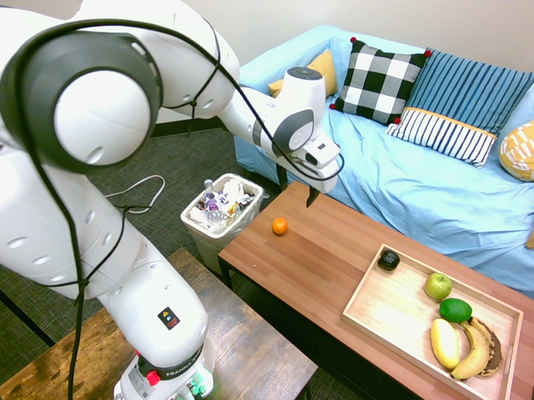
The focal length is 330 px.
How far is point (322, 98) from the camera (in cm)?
64.2
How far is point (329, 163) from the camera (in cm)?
71.3
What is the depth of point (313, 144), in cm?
70.1
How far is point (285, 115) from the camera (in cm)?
58.6
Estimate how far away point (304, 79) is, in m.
0.60
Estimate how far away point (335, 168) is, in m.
0.72
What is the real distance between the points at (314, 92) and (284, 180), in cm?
29.7
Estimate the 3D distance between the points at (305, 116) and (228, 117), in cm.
14.9
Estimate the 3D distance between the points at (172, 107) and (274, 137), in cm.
22.1
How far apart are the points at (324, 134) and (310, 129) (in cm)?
9.4
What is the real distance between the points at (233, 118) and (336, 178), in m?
0.27
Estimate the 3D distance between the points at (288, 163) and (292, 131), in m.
0.22
